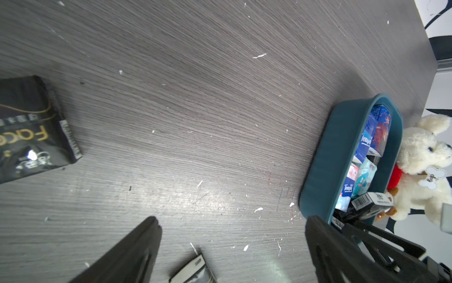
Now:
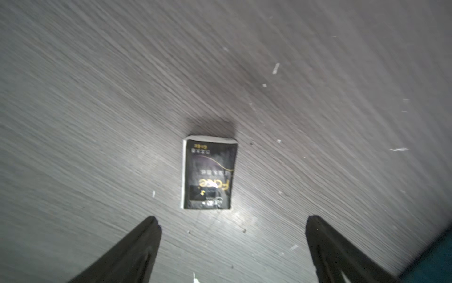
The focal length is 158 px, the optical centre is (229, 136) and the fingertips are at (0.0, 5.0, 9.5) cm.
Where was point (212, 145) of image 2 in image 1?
out of view
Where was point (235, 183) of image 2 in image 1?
[84, 137]
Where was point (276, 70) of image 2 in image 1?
out of view
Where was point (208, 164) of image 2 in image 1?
out of view
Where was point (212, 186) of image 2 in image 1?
[17, 140]
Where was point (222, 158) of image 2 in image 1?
[10, 98]
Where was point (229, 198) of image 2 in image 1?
[62, 150]
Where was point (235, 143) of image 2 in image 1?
[30, 76]
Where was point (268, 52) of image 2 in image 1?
out of view
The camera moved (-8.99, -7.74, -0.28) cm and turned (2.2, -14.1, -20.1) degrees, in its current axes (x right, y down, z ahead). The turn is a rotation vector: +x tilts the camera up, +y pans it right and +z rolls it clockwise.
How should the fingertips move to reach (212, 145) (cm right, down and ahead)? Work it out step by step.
In image 1: out of view, so can't triangulate
Estimated depth ~ 13.4 cm
Right of the camera = (x - centre x) * depth / focal length = (212 - 229) * 13.4 / 158 = -1.4 cm
Down from the camera = (y - centre y) * depth / focal length = (145 - 136) * 13.4 / 158 = 0.8 cm
Offset = (right, down, depth) - fingertips = (-1.4, 0.8, 13.4) - (0.0, 5.0, 9.5) = (-1.4, -4.2, 3.9) cm
Would the fingertips close on that exact spot? no
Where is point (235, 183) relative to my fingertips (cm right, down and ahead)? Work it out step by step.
In image 1: (84, 137)
Lens distortion: small
Without the rotation = (84, 137) rotated by (-2.2, 14.1, 20.1) degrees = (149, 107)
Disparity in x = 149 - 235 = -86 px
Pixels from centre = 149 - 229 = -80 px
Depth = (focal length * move right - pixels from centre * move ahead) / disparity = (158 * (-8.99) - (-80) * (-0.28)) / (-86) = (-1420.42 - 22.4) / (-86) = -1442.82 / (-86) = 16.8 cm
Right of the camera ~ 0.7 cm
Down from the camera ~ 4.7 cm
Offset = (right, down, depth) - fingertips = (0.7, 4.7, 16.8) - (0.0, 5.0, 9.5) = (0.7, -0.3, 7.3) cm
Would the fingertips close on that exact spot? no
